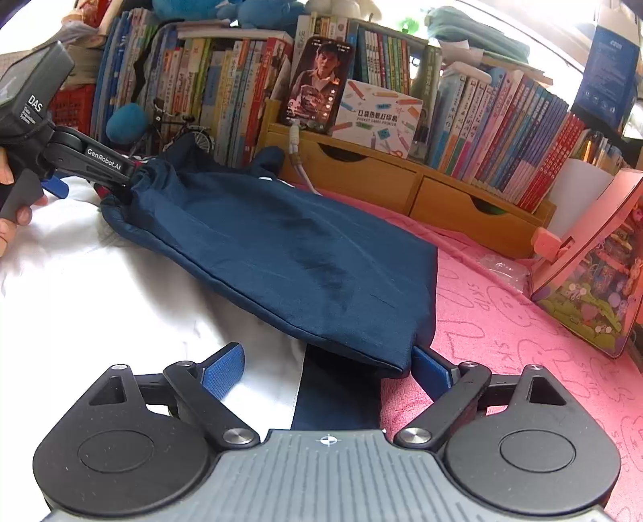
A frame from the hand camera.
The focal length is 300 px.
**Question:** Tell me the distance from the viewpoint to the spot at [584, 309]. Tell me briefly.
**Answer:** The spot at [584, 309] is at a depth of 28 cm.

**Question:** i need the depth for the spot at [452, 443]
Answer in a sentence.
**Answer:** The estimated depth of the spot at [452, 443] from the camera is 5 cm.

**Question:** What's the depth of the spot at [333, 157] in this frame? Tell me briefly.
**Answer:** The spot at [333, 157] sits 41 cm from the camera.

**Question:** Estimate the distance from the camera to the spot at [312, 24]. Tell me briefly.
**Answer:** The spot at [312, 24] sits 37 cm from the camera.

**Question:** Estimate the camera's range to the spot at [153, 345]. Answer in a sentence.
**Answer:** From the viewpoint of this photo, the spot at [153, 345] is 14 cm away.

